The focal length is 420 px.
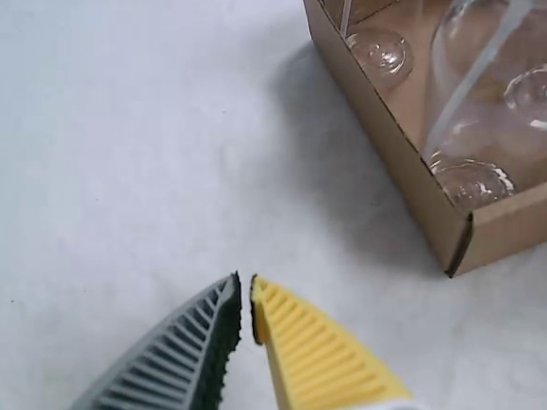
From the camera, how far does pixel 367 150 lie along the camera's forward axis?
207mm

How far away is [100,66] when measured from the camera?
27.0 cm

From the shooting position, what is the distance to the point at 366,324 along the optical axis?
173mm

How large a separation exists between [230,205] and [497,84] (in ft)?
0.451

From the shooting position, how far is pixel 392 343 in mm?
168

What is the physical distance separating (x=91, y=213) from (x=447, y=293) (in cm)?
17.5

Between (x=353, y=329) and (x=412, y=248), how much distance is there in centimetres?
4.3

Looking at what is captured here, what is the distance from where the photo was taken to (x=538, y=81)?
195 millimetres

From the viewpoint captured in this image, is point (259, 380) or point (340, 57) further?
point (340, 57)

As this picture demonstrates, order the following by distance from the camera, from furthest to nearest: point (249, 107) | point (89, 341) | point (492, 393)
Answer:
1. point (249, 107)
2. point (89, 341)
3. point (492, 393)

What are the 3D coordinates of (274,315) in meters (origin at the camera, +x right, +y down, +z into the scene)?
(0.000, 0.029, 0.112)

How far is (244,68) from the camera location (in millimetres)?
244

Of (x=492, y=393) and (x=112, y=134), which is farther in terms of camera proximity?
(x=112, y=134)

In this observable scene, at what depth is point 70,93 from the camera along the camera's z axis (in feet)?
0.868

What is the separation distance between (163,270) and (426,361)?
0.391 feet

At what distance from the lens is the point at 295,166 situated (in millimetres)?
210

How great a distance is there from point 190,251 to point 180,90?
101 millimetres

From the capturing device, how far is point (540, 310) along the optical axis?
0.163 m

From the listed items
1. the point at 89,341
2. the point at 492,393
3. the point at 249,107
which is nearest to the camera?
the point at 492,393

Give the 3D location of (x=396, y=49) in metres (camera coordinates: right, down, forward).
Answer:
(0.066, -0.083, 0.229)

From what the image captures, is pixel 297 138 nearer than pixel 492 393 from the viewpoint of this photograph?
No

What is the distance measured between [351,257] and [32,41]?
0.268m

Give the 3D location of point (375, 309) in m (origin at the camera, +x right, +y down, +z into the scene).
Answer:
(0.042, 0.043, 0.175)
